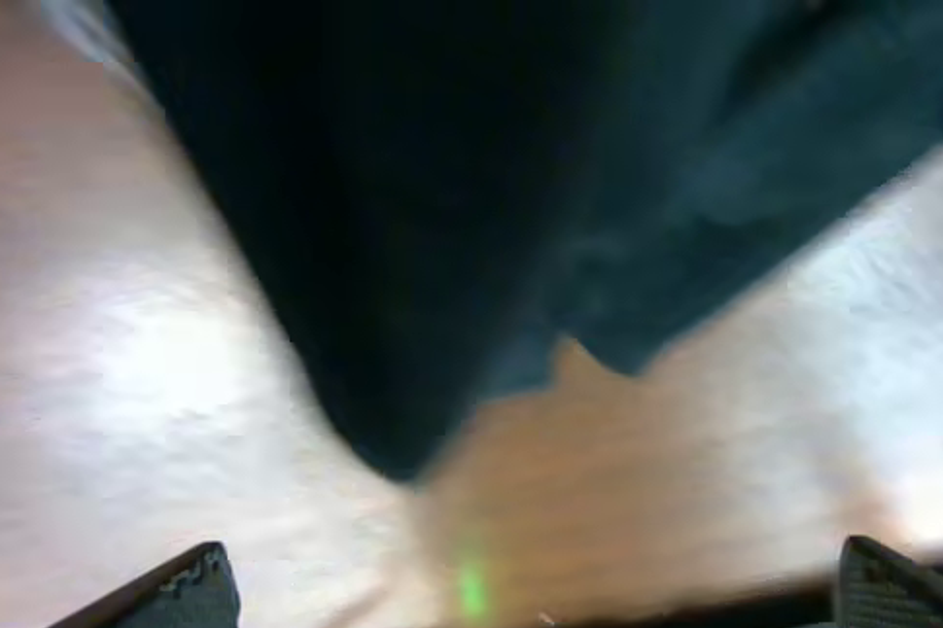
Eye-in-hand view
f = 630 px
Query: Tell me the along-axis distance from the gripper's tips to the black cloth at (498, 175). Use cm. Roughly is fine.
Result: 8
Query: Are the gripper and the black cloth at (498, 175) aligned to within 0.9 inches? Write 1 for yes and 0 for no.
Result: 0
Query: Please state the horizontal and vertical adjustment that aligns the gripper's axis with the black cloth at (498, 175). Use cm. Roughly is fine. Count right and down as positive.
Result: [-1, -4]
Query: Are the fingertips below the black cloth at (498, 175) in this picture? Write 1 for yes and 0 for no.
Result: 1
